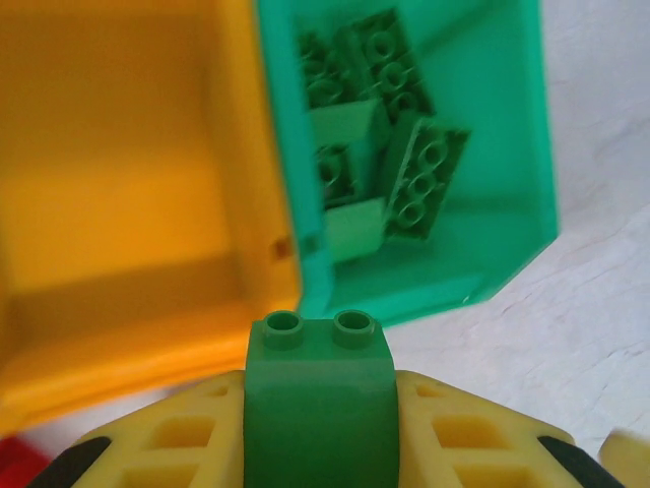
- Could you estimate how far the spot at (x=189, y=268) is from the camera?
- 19.7 centimetres from the camera.
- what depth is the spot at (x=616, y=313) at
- Roughly 30.7 centimetres.
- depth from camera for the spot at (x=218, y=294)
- The spot at (x=218, y=294) sits about 20.2 centimetres away.
